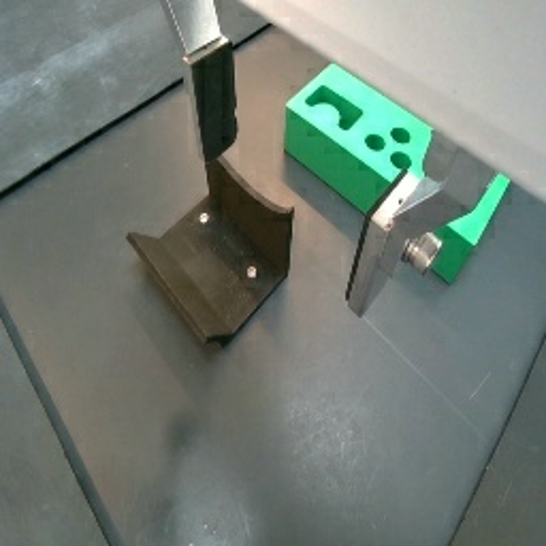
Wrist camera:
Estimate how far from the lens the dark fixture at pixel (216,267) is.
about 34.0 cm
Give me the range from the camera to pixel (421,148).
about 35.5 cm
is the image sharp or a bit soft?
A bit soft and grainy
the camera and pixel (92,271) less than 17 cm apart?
no
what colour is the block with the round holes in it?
The block is bright green.
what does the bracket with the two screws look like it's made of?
It looks like dark plastic, possibly 3D printed.
